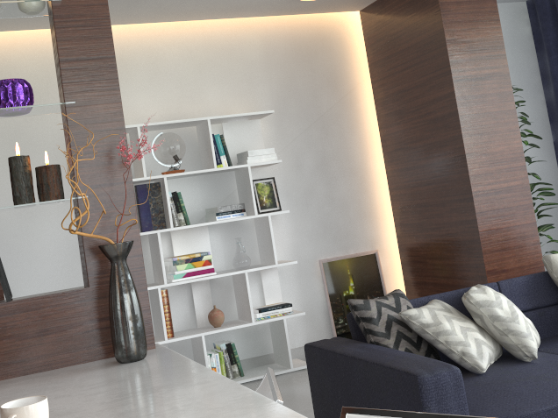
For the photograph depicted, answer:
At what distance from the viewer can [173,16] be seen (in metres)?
5.28

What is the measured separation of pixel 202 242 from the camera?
5.51 metres

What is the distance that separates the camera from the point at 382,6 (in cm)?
565

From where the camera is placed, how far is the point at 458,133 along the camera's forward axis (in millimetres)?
5043

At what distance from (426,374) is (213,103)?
3347 mm

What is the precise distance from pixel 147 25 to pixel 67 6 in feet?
10.5

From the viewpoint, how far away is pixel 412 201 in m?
5.69

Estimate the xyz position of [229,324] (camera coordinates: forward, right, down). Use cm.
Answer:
(540, -34, 79)

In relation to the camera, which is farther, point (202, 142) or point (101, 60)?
point (202, 142)

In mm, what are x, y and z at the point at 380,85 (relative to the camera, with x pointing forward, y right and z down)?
(5859, 770, -941)

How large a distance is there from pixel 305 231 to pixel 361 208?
0.51 metres

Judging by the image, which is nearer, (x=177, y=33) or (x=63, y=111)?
(x=63, y=111)

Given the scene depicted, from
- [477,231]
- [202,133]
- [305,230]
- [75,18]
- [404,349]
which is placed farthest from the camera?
[305,230]

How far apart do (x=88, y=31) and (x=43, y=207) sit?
9.82ft

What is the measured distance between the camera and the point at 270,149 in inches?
217

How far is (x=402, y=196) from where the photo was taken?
5814 millimetres

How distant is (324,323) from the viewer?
231 inches

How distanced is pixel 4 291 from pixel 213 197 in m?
3.39

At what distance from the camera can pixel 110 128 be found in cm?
240

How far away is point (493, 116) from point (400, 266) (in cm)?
153

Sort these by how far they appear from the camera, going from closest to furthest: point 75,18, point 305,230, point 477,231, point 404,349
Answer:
point 75,18, point 404,349, point 477,231, point 305,230

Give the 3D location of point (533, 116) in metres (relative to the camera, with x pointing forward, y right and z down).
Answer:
(6.52, 2.13, -0.78)

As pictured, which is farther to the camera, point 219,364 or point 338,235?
point 338,235
